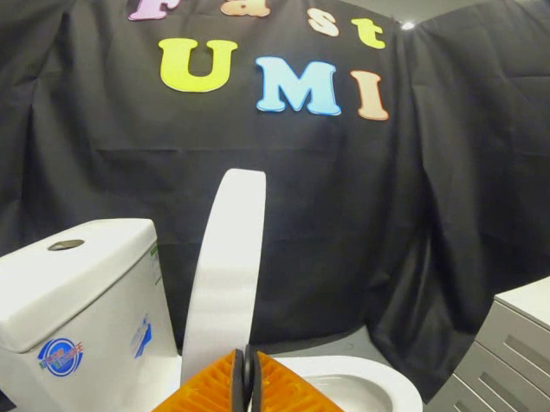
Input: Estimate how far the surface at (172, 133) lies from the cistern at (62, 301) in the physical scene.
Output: roughly 930mm
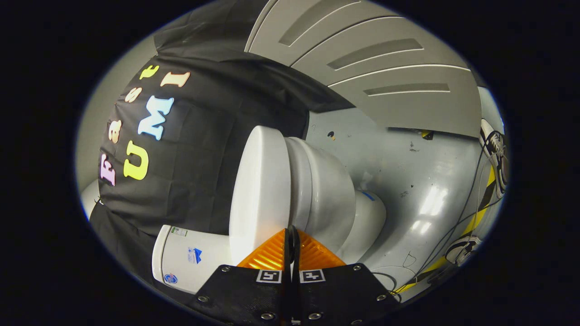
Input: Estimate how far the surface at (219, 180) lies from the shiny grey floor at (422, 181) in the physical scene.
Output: roughly 1072mm
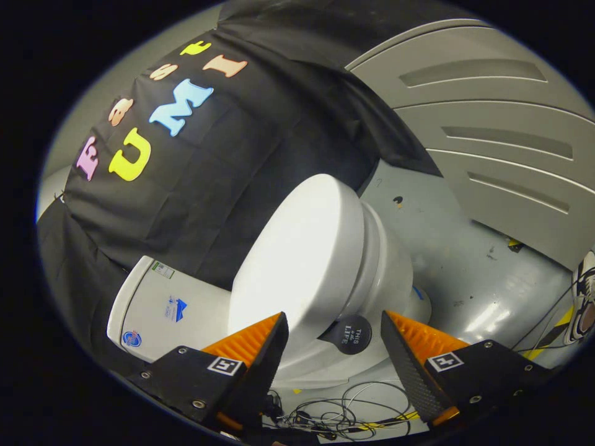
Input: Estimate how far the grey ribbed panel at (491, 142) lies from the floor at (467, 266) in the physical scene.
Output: roughly 388mm
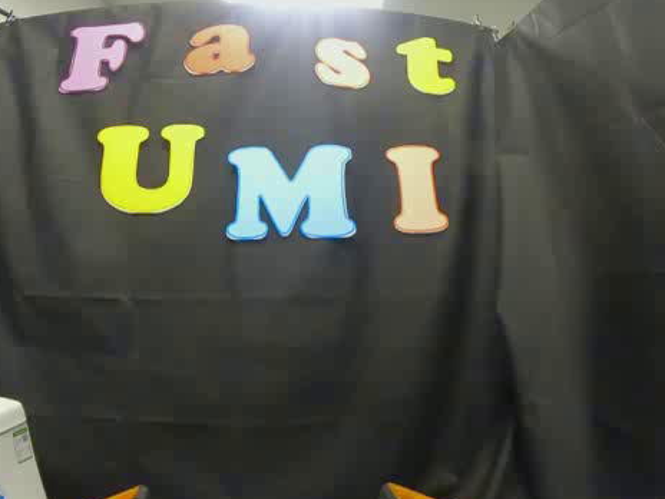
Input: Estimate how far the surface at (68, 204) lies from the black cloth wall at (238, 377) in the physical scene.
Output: roughly 765mm
